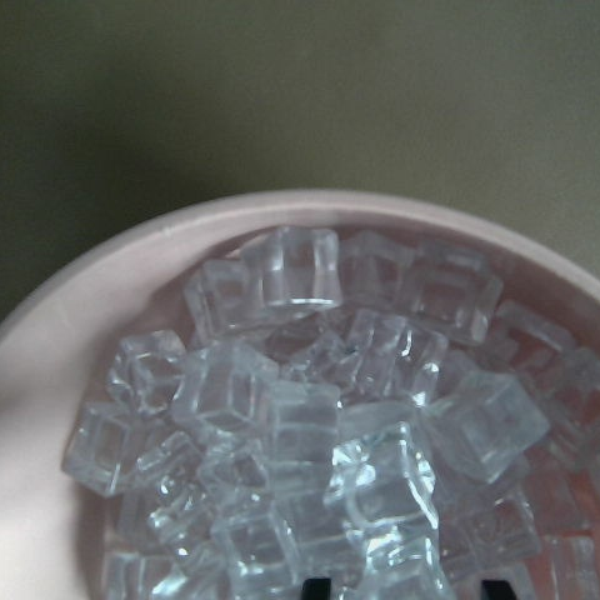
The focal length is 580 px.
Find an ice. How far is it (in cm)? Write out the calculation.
Location: (450, 290)
Opposite edges: (406, 274), (493, 305)
Size in pixels = √((493 − 406)² + (305 − 274)²) = 92 px
True size ≈ 2.6 cm
Depth = focal length × true size / size in pixels = 580 × 2.6 / 92 = 16.4 cm
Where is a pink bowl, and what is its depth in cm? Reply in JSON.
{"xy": [28, 530], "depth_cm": 17.5}
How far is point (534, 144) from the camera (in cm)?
20.7
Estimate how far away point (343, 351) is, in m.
0.172
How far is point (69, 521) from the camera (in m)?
0.189
